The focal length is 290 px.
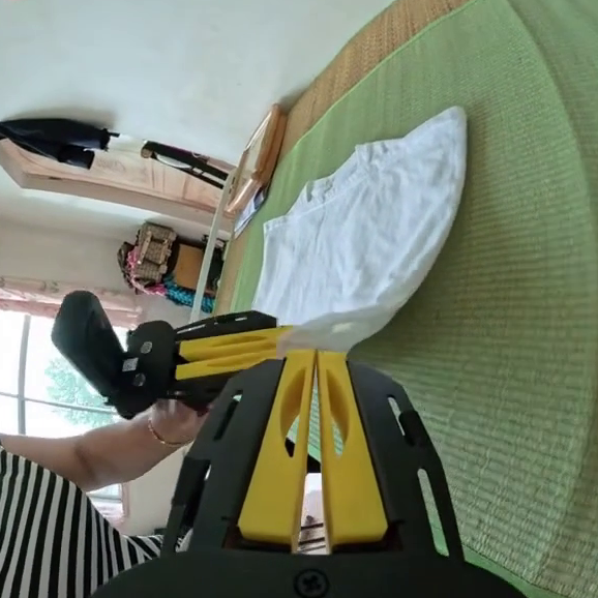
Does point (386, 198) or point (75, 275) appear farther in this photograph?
point (75, 275)

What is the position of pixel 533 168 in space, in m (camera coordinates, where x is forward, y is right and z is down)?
(0.203, 0.207, -0.132)

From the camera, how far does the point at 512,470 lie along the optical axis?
5.81 inches

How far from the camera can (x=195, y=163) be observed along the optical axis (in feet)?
4.817

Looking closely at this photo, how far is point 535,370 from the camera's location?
0.164 m

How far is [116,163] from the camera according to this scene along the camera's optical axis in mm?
1653

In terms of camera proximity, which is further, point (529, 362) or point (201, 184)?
point (201, 184)

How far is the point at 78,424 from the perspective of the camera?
8.945ft

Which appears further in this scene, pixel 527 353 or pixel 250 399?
pixel 527 353

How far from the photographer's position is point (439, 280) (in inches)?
10.75

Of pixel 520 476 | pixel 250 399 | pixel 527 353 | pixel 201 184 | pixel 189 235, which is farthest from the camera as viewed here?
pixel 189 235

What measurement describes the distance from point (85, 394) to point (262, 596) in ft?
12.800

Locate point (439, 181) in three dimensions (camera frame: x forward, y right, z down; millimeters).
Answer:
(294, 152, -137)

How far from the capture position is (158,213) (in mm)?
2245

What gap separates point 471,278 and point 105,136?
5.547ft

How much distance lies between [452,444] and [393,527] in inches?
7.72

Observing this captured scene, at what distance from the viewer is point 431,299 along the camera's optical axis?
0.274 metres

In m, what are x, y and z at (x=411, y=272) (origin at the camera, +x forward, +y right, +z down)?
(0.282, 0.112, -0.030)

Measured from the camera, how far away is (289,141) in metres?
0.927

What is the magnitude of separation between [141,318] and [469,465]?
3314mm

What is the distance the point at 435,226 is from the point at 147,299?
128.41 inches

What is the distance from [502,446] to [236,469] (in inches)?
8.05

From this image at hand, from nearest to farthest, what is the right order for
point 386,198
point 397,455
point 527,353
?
point 397,455, point 527,353, point 386,198
